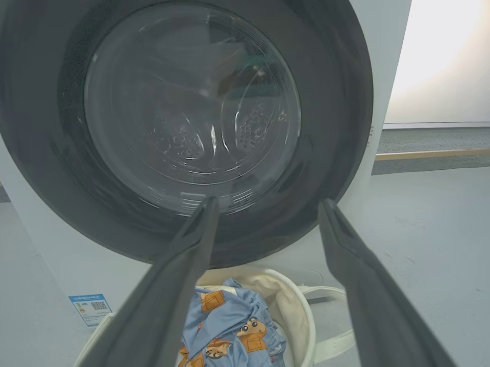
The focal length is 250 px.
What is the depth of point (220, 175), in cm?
43.1
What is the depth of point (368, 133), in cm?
36.0
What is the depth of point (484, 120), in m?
1.536
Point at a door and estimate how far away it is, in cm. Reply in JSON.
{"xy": [189, 112], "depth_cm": 37.8}
